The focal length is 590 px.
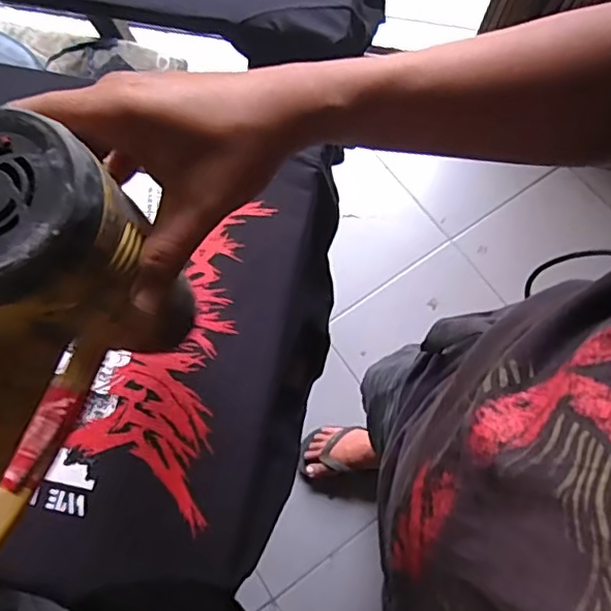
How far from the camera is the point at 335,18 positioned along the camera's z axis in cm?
53.8

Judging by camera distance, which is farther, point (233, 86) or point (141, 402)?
point (141, 402)

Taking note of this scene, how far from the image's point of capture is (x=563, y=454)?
252mm

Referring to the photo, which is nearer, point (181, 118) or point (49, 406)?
point (181, 118)

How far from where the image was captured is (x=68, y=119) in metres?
0.228

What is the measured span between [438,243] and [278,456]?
100.4 centimetres

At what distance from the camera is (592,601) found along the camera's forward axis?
22.6 centimetres

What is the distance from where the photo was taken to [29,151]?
20.0 centimetres

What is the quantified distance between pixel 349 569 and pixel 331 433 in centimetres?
26.4

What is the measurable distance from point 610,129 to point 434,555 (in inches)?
9.66

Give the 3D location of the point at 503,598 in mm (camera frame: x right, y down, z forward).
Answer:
(81, 119, 259)

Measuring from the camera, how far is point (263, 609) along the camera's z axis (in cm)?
124.4

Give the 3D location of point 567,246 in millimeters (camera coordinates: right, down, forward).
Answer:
(594, -139, 1348)

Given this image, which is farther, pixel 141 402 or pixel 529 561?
pixel 141 402

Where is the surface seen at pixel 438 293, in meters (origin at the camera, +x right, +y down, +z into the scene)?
(0.332, -0.037, 1.484)

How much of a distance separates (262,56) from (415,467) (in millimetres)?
400

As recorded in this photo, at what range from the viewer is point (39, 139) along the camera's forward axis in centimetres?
20.0

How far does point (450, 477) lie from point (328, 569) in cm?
104.5

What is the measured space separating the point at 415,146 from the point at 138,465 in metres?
0.289

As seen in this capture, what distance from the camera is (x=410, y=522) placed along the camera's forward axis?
335 millimetres

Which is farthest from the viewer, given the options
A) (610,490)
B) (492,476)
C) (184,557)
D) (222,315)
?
(222,315)

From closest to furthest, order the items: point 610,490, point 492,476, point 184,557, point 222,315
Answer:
point 610,490 → point 492,476 → point 184,557 → point 222,315

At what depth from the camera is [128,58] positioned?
1138mm
